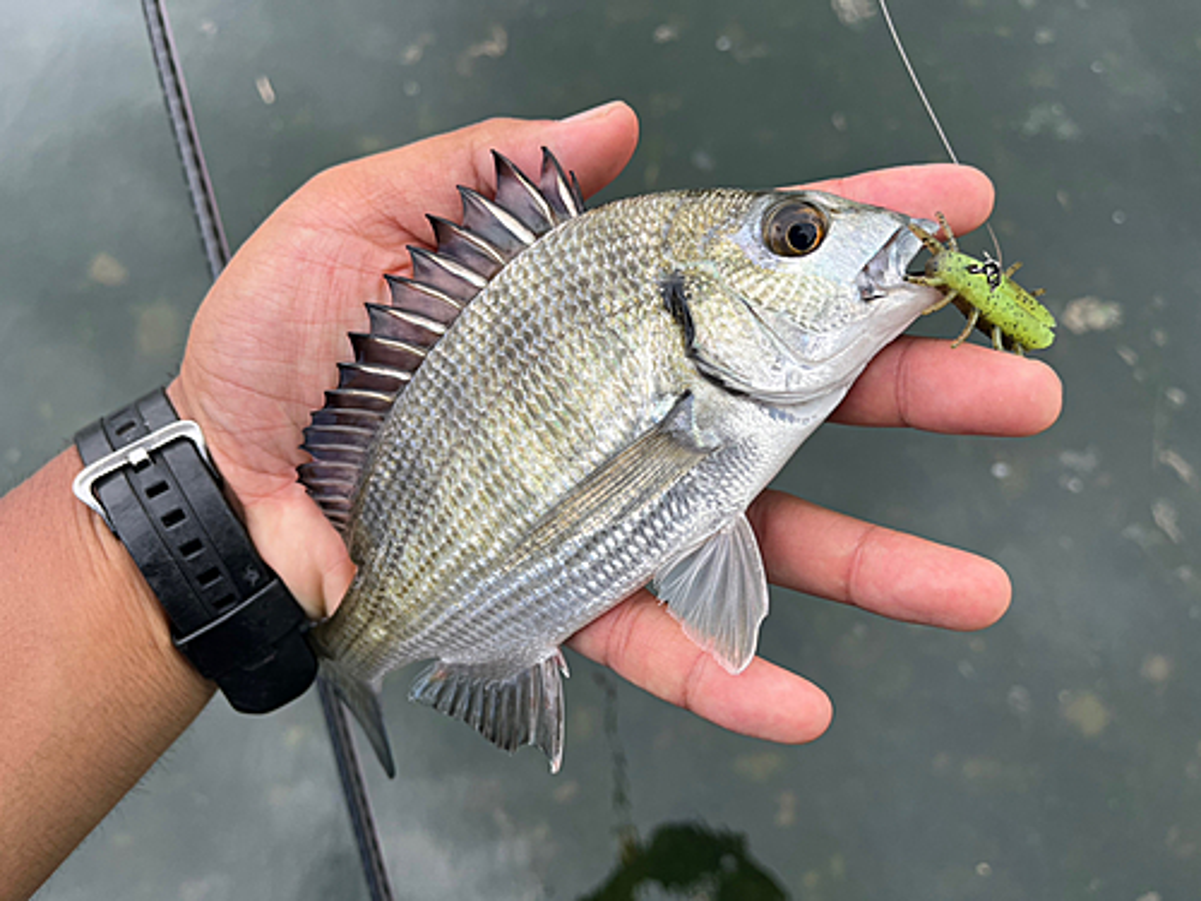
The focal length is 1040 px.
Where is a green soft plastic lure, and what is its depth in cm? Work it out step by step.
Location: (986, 296)
Endpoints: (911, 229), (1048, 347)
Size in pixels = √((1048 − 911)² + (347 − 229)²) = 181 px
Real size ≈ 3.2 cm
Depth = focal length × real size ÷ size in pixels = 1040 × 3.2 ÷ 181 = 18.4 cm
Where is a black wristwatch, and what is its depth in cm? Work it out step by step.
Location: (195, 553)
Endpoints: (111, 416), (287, 702)
Size in pixels = √((287 − 111)² + (702 − 416)²) = 336 px
Real size ≈ 7.1 cm
Depth = focal length × real size ÷ size in pixels = 1040 × 7.1 ÷ 336 = 22.0 cm
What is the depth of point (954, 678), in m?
0.255
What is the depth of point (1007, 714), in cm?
25.1
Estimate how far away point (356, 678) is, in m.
0.223
